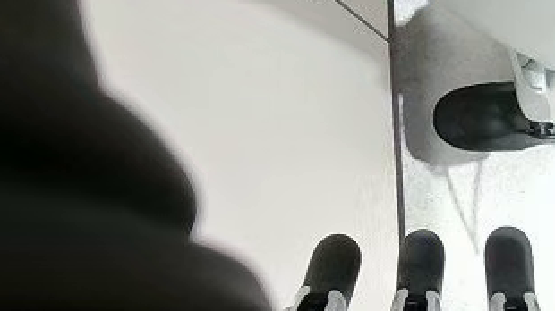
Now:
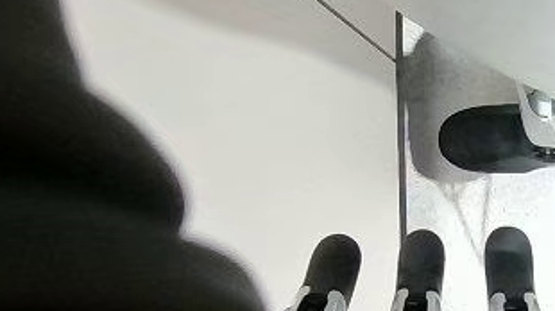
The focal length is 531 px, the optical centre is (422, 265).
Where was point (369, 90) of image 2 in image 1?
[362, 71]
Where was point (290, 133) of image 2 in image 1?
[286, 114]
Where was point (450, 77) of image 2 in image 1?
[444, 56]
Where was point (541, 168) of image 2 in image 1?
[536, 146]
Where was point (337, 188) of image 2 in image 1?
[334, 169]
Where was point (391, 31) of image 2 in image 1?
[383, 10]
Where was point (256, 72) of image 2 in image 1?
[251, 53]
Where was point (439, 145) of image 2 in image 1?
[434, 126]
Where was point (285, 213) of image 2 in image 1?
[284, 195]
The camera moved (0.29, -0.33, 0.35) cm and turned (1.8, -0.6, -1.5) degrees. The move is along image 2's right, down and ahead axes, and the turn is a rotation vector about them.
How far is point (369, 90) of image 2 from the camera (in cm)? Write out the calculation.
In image 1: (362, 71)
Lens distortion: small
Corrected for the turn = (362, 71) rotated by (-1.8, 0.6, 1.5) degrees = (373, 88)
Shift in x = 373 - 369 = 4 px, too small to triangulate
Estimated depth ≈ 41.8 cm
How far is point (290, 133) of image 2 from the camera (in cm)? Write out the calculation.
In image 1: (286, 114)
Lens distortion: small
Corrected for the turn = (286, 114) rotated by (-1.8, 0.6, 1.5) degrees = (297, 129)
Shift in x = 297 - 290 = 7 px, too small to triangulate
Estimated depth ≈ 31.2 cm
